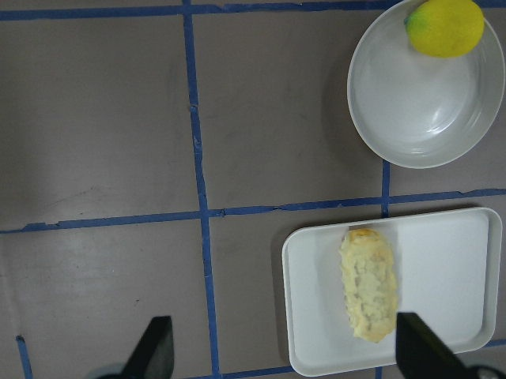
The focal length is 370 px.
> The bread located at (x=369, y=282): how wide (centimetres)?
About 6.6 cm
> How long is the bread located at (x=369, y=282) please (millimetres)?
About 154 mm
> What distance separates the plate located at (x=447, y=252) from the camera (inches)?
About 20.1 in
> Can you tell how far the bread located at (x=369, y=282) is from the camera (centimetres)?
About 46.0 cm
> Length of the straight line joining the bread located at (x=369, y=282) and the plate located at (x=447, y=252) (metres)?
About 0.137 m
